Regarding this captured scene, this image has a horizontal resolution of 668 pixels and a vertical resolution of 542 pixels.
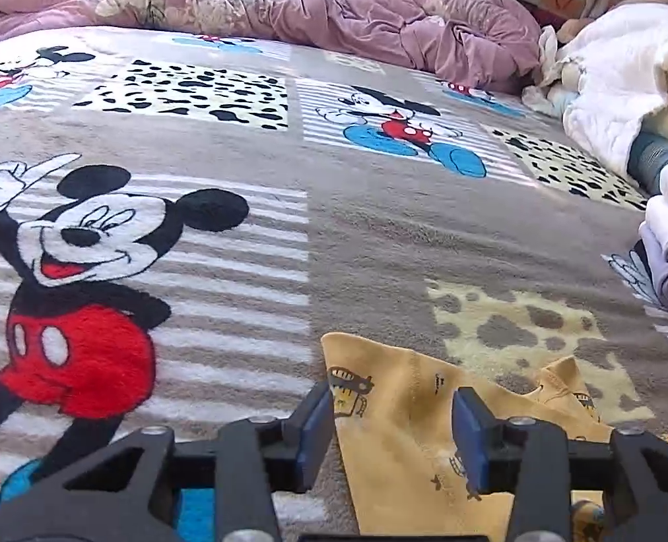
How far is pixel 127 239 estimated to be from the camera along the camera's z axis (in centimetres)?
30.3

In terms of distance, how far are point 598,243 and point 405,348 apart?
1.096ft

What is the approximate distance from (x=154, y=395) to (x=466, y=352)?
180 millimetres

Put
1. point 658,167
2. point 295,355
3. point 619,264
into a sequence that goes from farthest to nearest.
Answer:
point 658,167
point 619,264
point 295,355

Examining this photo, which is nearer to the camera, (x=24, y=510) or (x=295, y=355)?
(x=24, y=510)

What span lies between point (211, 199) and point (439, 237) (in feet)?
0.61

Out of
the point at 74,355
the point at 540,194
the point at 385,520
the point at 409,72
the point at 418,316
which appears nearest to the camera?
the point at 385,520

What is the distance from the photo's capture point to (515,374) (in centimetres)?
28.0

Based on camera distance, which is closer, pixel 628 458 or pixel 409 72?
pixel 628 458

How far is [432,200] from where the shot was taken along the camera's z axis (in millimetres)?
461

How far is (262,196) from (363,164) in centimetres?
15.6

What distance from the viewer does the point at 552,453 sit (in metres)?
0.08

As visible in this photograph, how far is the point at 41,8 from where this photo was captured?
1.03 meters

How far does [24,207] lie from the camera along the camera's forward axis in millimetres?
312

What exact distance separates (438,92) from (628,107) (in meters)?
0.41

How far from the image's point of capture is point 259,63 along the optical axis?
843mm

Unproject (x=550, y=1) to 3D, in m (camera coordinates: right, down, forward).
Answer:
(0.728, -0.964, 1.424)

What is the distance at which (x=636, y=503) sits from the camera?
5.8cm

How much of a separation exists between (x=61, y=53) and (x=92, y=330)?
73.1 centimetres

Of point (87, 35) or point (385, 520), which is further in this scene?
point (87, 35)

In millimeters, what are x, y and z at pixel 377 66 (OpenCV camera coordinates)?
(94, -490, 1107)

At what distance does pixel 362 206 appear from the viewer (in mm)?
411

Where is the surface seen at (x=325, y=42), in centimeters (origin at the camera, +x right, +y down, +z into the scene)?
(-3.3, -57.4, 114.7)
